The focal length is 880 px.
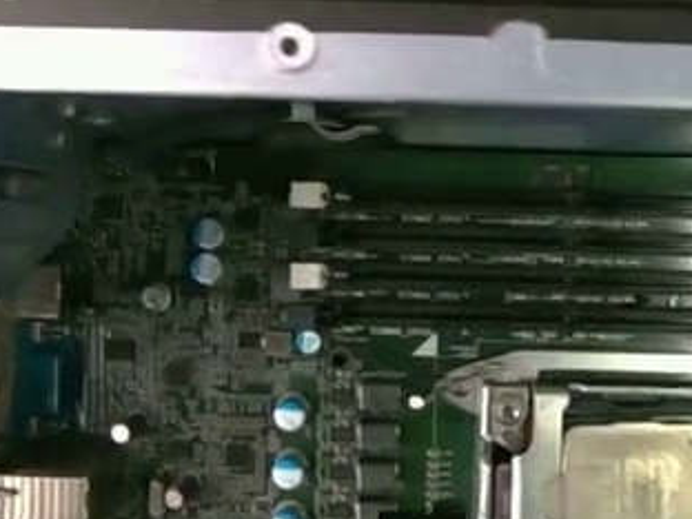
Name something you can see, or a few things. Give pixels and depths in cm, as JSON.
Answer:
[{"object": "cover", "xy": [639, 509], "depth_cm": 22.9}]

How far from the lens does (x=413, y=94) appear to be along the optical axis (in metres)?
0.087

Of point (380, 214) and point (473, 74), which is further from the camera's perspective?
point (380, 214)

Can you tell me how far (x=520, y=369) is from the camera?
0.769 ft

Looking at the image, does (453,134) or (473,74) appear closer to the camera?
(473,74)

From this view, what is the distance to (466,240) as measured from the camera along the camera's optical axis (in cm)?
23.4

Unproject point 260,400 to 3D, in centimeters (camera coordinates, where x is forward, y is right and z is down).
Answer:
(23.8, -2.3, 3.7)

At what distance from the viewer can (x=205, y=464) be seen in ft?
0.784

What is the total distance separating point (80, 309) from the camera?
23.4 centimetres

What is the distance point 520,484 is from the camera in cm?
23.1

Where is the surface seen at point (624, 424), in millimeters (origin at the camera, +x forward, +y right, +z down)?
(228, 72, 43)

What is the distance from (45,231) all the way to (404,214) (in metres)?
0.094

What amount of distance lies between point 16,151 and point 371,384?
0.112 metres

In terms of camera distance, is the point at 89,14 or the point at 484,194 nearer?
the point at 89,14

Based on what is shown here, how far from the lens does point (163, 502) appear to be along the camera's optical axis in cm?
23.7

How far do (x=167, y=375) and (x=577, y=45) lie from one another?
0.576 feet

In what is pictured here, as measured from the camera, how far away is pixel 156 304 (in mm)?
236
